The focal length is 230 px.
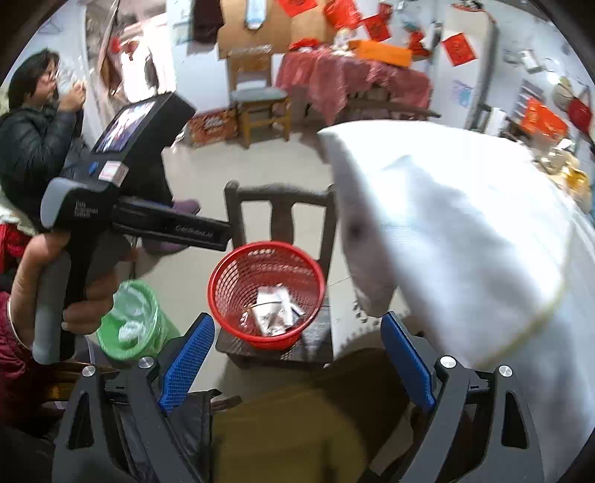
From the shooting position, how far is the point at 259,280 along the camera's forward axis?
50.7cm

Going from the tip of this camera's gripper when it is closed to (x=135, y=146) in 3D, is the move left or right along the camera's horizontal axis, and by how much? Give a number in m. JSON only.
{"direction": "left", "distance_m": 0.098}

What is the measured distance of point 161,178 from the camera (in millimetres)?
782

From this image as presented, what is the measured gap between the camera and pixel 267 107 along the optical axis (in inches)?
64.50

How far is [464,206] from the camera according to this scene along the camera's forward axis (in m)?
0.123

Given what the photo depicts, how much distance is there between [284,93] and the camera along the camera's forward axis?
143.1cm

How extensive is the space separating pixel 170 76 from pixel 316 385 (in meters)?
2.190

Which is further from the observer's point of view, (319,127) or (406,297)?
(319,127)

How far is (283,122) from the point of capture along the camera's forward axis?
1.619 meters

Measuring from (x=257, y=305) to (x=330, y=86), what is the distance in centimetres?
129.5

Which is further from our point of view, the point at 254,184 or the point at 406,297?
the point at 254,184

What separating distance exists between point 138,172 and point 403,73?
1.708 meters

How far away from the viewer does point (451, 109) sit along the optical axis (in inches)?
64.10

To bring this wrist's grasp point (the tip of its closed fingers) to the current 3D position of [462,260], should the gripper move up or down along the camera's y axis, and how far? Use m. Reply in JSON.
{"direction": "up", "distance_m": 0.032}

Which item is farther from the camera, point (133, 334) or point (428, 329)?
point (133, 334)

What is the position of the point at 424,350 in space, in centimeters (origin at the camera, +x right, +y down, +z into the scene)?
(4.8, 3.7, 7.3)

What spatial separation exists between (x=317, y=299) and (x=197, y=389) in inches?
22.57

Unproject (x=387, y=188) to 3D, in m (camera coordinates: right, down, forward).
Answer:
(0.064, -0.047, 0.153)

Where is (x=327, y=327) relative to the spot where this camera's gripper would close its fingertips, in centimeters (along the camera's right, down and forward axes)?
(6.6, 14.3, 40.6)

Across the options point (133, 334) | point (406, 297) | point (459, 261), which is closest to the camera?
point (459, 261)

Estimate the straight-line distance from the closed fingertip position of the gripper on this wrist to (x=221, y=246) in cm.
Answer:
7.9

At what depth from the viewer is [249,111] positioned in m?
1.591

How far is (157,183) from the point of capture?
29.71 inches

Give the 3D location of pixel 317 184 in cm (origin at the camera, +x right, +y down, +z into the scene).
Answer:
(10.5, -40.7, 131.5)

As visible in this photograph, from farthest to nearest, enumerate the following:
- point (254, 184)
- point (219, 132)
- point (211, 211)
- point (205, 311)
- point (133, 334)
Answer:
point (219, 132) → point (254, 184) → point (211, 211) → point (205, 311) → point (133, 334)

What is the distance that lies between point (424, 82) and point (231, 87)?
155.0 centimetres

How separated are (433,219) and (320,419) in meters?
0.211
